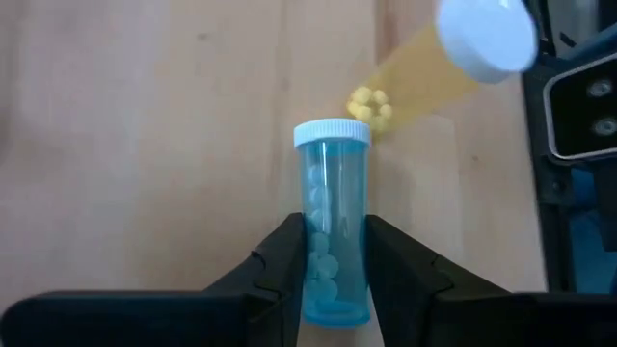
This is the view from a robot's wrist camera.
**Question:** What's the end-to-end length of the blue bottle?
a) 3.4 centimeters b) 6.0 centimeters c) 18.1 centimeters d) 10.4 centimeters
**Answer:** b

**Question:** Any idea how wide the blue bottle is in cm?
**Answer:** 1.8 centimeters

**Question:** From where this photo was taken, how far away is the blue bottle?
a) 18.3 centimeters b) 9.2 centimeters c) 12.9 centimeters
**Answer:** b

